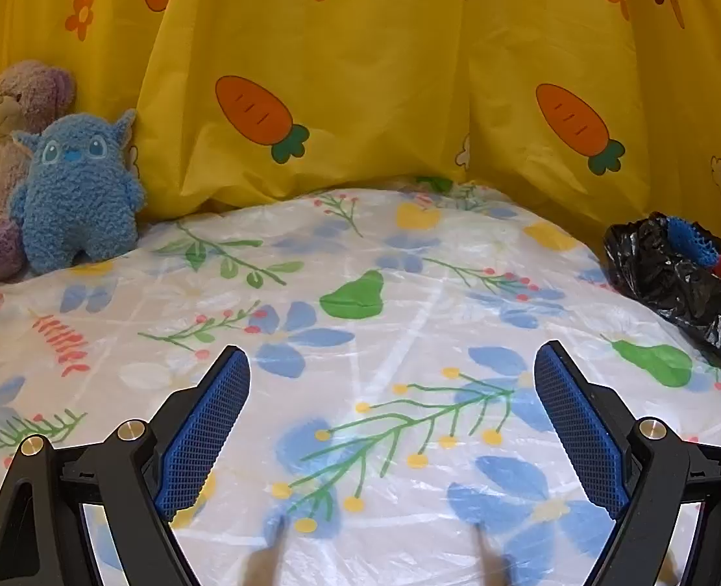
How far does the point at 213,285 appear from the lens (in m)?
0.396

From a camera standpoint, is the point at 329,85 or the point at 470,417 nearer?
the point at 470,417

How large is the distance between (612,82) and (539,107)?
126mm

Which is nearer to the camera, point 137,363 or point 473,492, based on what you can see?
point 473,492

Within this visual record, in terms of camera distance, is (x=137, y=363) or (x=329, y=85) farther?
(x=329, y=85)

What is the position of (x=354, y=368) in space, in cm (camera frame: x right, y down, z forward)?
(-0.5, 5.7, 29.4)

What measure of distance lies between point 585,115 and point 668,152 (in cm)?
17.6

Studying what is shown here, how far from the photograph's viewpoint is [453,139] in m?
0.555

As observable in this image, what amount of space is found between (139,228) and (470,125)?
522 mm

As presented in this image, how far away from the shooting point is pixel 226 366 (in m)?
0.096

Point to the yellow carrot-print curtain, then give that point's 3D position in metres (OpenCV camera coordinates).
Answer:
(398, 27), at (0.044, -0.343, 0.429)

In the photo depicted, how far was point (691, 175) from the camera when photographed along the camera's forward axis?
46.3 cm

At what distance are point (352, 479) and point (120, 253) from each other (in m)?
0.409

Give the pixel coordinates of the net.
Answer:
(690,236)

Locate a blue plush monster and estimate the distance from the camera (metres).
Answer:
(73, 189), 0.375 metres

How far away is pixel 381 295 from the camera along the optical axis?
1.268ft

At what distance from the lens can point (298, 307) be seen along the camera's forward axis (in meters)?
0.365

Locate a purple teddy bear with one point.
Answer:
[0,156]

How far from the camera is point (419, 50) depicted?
447 mm

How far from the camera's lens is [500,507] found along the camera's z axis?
0.186m

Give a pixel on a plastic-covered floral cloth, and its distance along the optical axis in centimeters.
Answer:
(372,352), 31.2 centimeters

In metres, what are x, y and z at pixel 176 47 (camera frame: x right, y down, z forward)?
(-0.230, -0.284, 0.371)
